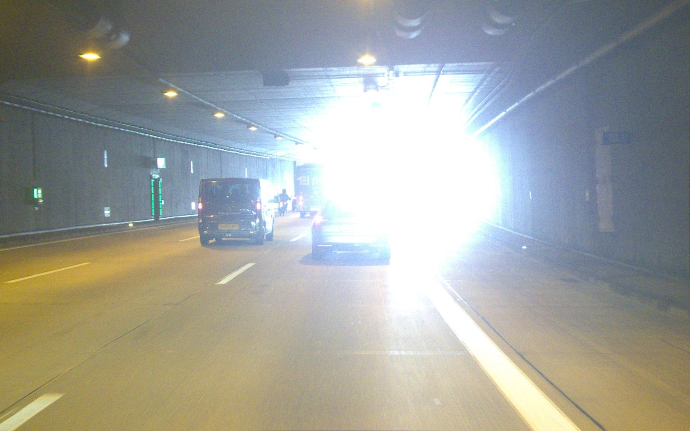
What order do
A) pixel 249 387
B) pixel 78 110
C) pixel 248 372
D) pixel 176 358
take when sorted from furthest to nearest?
pixel 78 110
pixel 176 358
pixel 248 372
pixel 249 387

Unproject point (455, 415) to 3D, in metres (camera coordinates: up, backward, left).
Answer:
(-1.40, -8.49, -0.78)

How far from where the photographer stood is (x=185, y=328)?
1377 cm

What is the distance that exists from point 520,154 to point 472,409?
34420 mm

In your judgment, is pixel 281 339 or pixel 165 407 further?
pixel 281 339

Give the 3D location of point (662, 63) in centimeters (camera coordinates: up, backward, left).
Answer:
(244, -2036, -529)

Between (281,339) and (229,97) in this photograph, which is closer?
(281,339)

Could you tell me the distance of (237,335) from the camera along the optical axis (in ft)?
42.8

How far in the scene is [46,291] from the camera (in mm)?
18531

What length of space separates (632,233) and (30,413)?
54.5ft

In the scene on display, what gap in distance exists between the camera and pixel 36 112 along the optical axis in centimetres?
4064

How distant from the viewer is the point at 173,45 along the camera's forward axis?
32.3m

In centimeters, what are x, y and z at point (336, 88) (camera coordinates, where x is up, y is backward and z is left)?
(429, -4325, 23)

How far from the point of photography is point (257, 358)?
11350mm

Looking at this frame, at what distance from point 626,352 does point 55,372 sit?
5.38 m

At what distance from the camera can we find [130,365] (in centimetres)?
1070

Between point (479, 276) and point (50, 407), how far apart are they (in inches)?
576

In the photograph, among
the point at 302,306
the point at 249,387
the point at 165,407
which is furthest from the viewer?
the point at 302,306

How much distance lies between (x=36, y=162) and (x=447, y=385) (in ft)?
107

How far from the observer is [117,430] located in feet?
25.8

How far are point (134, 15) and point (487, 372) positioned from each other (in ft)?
66.2

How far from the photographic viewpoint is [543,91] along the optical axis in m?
32.3

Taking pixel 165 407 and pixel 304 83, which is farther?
pixel 304 83
